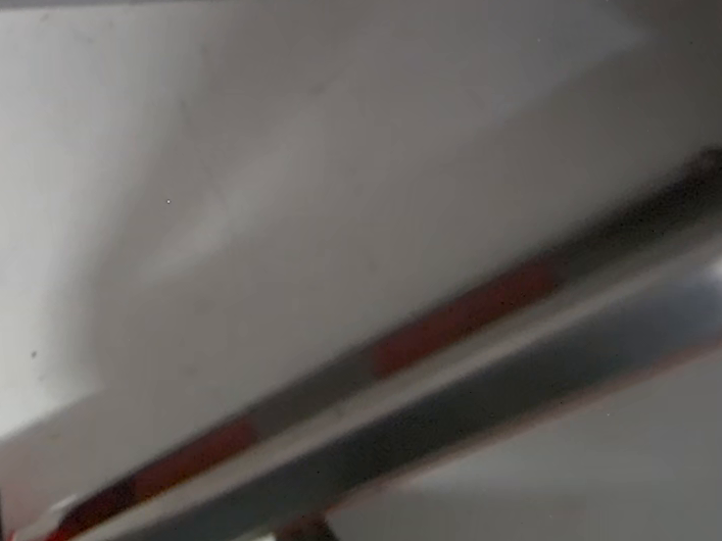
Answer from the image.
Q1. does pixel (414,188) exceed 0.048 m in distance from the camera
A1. Yes.

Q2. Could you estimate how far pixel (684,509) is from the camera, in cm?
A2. About 9 cm.

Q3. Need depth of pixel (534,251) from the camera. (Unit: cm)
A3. Approximately 8 cm.

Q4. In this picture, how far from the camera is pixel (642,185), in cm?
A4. Looks like 8 cm.

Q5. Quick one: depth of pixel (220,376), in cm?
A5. Its depth is about 10 cm.

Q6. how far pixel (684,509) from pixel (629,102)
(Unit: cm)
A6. Estimated: 4 cm.

